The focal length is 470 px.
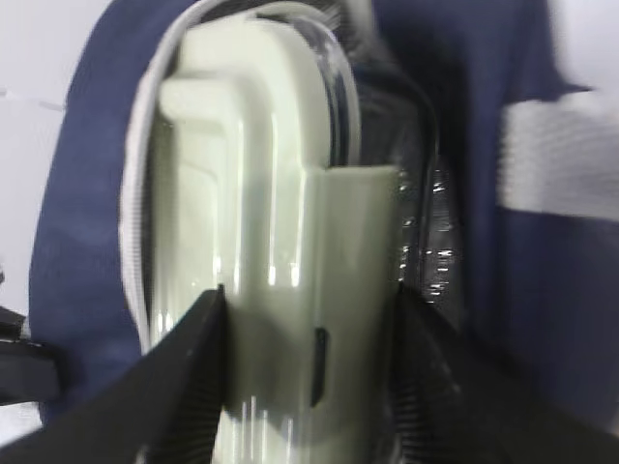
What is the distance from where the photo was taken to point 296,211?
0.09 metres

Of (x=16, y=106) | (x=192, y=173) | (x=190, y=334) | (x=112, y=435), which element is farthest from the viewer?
(x=16, y=106)

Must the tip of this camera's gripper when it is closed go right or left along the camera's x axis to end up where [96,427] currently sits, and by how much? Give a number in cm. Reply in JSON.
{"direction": "left", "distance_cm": 2.7}

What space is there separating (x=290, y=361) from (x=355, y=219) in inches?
1.22

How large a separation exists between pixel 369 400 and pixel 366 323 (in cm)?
1.7

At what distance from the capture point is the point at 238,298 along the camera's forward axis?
0.10 metres

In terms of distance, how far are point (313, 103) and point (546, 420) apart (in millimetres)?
64

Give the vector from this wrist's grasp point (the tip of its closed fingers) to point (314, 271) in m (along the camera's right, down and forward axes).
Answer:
(0.002, -0.015, -0.030)

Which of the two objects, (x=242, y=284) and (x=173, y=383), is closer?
(x=173, y=383)

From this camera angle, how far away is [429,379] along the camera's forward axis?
81mm

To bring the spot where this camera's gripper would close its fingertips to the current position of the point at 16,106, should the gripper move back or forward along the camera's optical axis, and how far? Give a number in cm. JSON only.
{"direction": "forward", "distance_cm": 43.7}

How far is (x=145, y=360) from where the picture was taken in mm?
82

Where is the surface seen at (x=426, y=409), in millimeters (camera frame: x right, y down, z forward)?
(20, 34, 83)

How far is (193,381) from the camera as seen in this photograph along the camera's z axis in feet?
0.26

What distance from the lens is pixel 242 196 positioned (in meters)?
0.10

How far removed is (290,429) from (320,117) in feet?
0.21

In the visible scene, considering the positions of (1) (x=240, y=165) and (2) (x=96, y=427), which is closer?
(2) (x=96, y=427)

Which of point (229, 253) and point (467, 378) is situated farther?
point (229, 253)

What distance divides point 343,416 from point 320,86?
6.6 cm

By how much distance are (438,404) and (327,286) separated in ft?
0.09

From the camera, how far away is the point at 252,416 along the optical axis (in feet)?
0.34

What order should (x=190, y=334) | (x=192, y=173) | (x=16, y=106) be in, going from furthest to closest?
(x=16, y=106) > (x=192, y=173) > (x=190, y=334)

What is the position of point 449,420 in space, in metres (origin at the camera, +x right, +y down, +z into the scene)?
(0.020, 0.030, 0.070)

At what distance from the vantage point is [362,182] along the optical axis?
9.0 cm

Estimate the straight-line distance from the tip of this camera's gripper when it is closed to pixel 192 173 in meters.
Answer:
0.05

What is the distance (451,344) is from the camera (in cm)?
8.8

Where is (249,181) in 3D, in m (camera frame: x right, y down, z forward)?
(-0.013, -0.007, 0.097)
